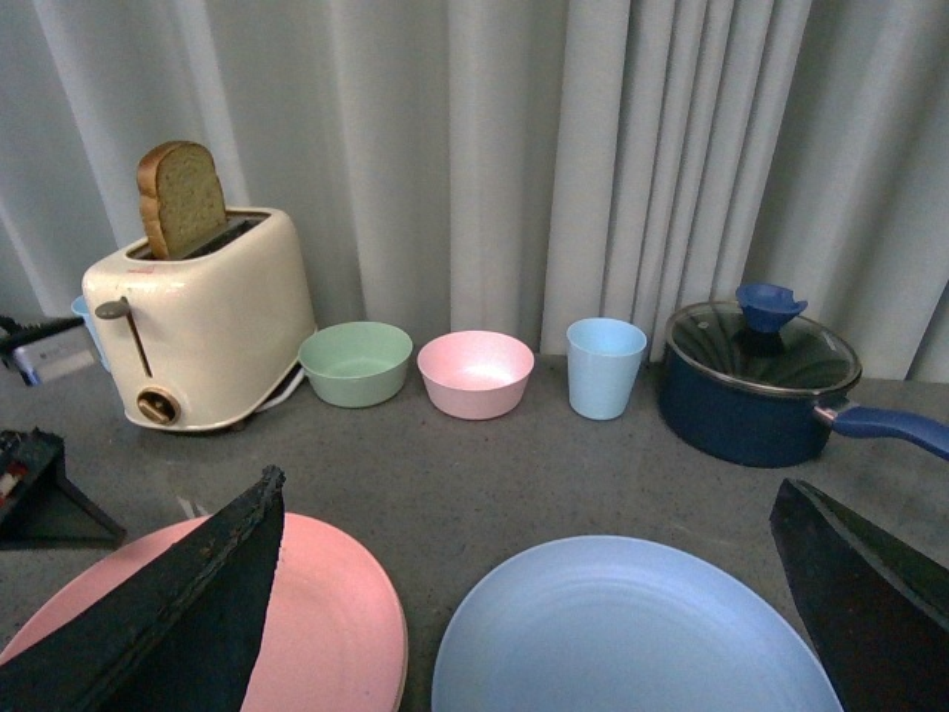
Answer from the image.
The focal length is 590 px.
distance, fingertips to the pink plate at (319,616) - 32.7 cm
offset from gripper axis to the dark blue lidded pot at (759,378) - 22.5 cm right and 18.4 cm down
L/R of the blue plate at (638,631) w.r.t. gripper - Right
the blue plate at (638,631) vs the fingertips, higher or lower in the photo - Lower
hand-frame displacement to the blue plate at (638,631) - 9.7 cm right, 27.0 cm down and 16.6 cm forward
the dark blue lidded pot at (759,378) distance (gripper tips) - 44.6 cm
